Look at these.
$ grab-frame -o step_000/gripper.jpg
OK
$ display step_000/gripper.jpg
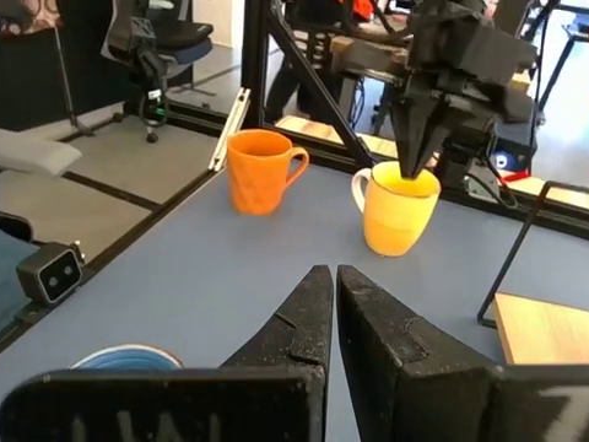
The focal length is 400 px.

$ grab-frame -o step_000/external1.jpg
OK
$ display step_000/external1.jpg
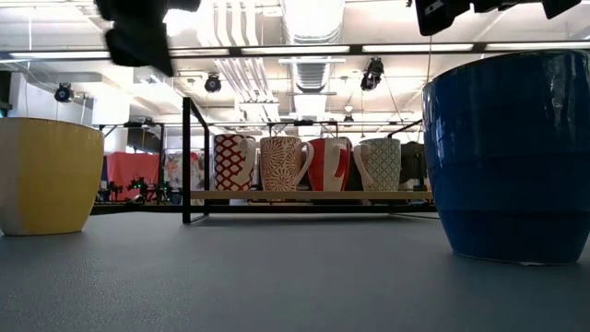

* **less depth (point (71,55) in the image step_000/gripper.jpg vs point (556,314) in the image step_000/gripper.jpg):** Point (556,314) in the image step_000/gripper.jpg
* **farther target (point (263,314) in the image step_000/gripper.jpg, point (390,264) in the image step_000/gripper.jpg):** Point (390,264) in the image step_000/gripper.jpg
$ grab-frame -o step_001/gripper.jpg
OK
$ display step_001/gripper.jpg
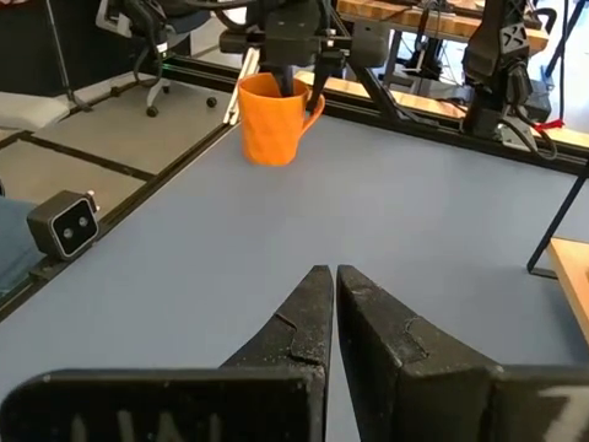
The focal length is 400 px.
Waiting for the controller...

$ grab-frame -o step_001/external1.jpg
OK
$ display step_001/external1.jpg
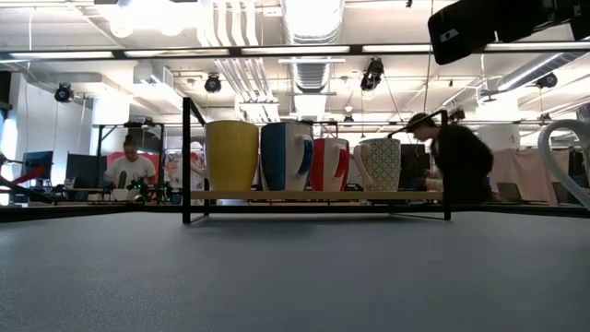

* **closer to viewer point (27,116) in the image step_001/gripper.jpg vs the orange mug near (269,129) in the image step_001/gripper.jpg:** The orange mug near (269,129) in the image step_001/gripper.jpg
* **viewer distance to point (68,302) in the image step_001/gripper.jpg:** 0.334 meters
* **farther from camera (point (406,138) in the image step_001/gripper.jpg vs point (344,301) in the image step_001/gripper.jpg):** Point (406,138) in the image step_001/gripper.jpg
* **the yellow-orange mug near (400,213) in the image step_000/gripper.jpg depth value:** 0.480 meters
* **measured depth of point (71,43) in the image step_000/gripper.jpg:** 2.638 meters
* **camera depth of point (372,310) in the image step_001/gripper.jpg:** 0.079 meters
